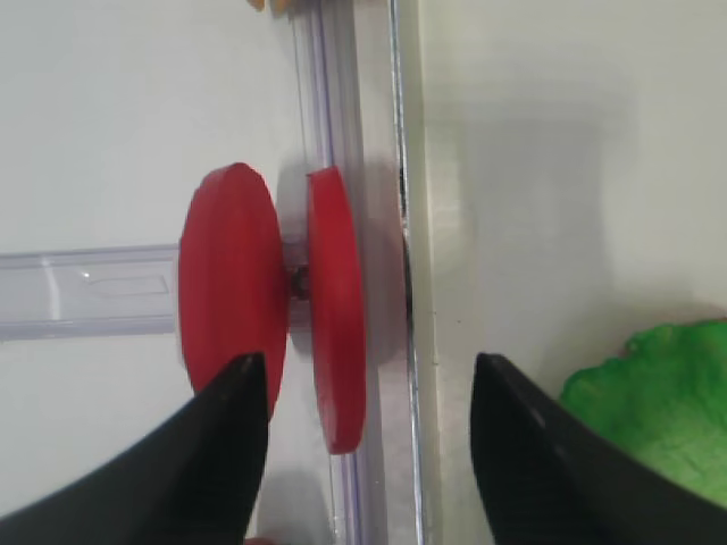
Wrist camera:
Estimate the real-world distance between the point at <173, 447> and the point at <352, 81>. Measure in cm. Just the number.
15.4
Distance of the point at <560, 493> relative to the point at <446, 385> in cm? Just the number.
14.5
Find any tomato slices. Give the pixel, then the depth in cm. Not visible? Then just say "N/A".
<234, 278>, 15.0 centimetres
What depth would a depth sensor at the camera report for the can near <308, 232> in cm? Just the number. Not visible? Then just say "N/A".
N/A
